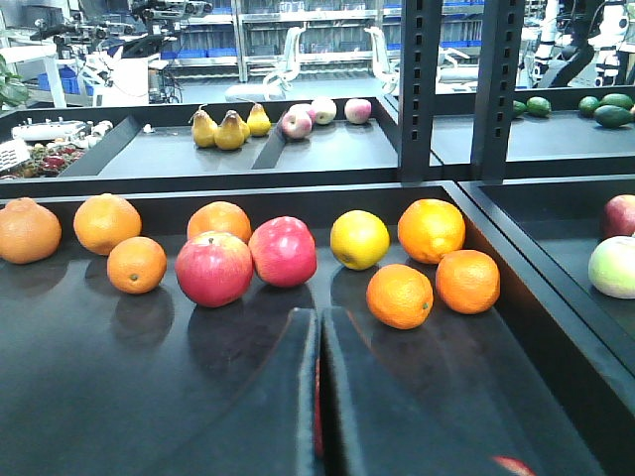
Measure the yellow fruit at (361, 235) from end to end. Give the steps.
Physical span ≈ 8.2 cm
Endpoints: (338, 259), (379, 218)
Apparent span = √((379 - 338)² + (259 - 218)²) = 58 px
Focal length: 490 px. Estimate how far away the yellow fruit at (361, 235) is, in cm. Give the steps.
Depth = focal length · physical span / apparent span = 490 · 8.2 / 58 = 69.3 cm
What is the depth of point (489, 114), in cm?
79.0
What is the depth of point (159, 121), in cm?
150.3
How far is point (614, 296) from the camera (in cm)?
61.2
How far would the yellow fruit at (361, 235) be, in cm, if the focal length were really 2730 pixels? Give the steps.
Depth = focal length · physical span / apparent span = 2730 · 8.2 / 58 = 386.0 cm
